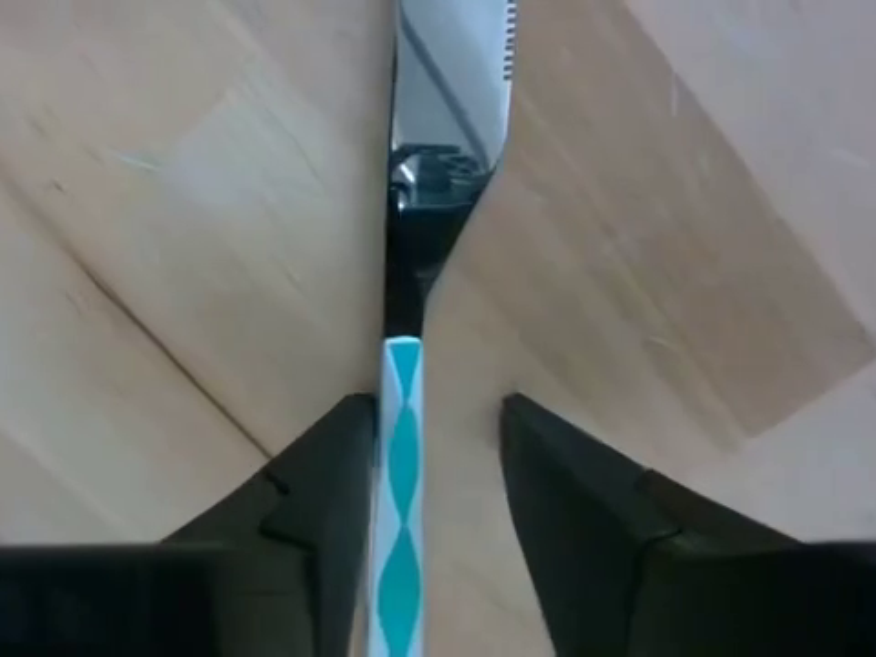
claw tip to the knife distance (millimeters) ... 65
